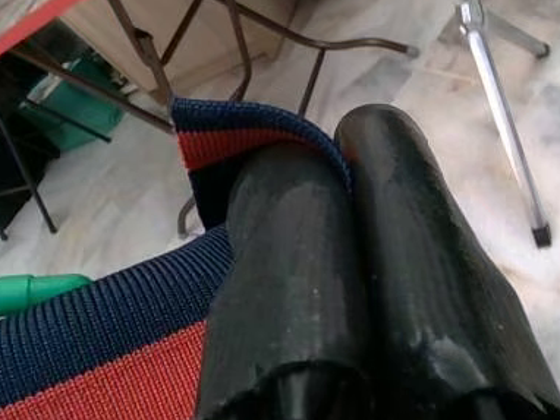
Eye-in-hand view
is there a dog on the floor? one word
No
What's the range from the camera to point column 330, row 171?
3.0 in
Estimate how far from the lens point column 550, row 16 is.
46.1 in
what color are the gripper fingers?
The gripper fingers are black.
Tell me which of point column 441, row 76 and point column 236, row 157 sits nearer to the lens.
point column 236, row 157
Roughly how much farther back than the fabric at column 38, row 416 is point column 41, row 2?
24.5 in
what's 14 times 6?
It's 84
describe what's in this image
Two rounded gripper fingers are at a strip of ribbed striped fabric, with metal furniture legs and a pale marble-look floor behind.
